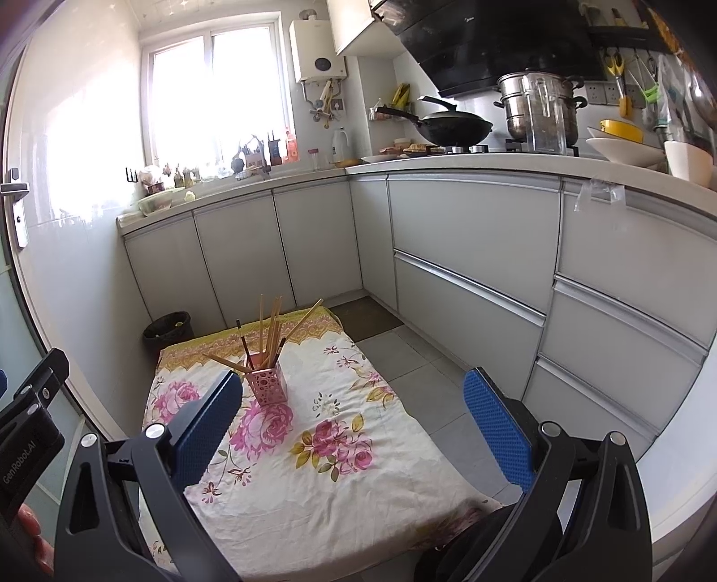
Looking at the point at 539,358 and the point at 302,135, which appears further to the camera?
the point at 302,135

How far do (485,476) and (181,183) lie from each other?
7.054ft

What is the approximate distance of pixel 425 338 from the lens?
1211mm

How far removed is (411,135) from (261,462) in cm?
185.2

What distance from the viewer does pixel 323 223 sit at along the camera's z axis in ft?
4.60

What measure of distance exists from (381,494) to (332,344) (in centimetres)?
46.1

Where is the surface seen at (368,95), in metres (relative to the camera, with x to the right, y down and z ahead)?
(0.093, -1.292, 1.431)

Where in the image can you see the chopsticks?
(272,333)

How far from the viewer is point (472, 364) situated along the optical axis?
0.89 metres

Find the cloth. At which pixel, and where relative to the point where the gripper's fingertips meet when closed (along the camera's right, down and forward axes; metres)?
(359, 470), offset (0.008, 0.261, 0.274)

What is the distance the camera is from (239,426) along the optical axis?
519 mm

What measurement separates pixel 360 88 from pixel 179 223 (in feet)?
4.47

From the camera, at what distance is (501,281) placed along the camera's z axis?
67.4 cm

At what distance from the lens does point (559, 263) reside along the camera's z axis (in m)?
0.48

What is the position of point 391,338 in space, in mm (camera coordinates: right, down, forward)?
(179, 201, 1293)

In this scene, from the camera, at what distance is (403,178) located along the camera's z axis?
3.086ft

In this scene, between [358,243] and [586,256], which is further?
[358,243]

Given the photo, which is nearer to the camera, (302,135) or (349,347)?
(349,347)

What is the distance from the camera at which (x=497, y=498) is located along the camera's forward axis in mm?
521

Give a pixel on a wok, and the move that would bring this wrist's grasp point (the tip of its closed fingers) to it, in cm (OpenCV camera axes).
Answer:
(448, 125), offset (35.7, -68.0, 72.3)
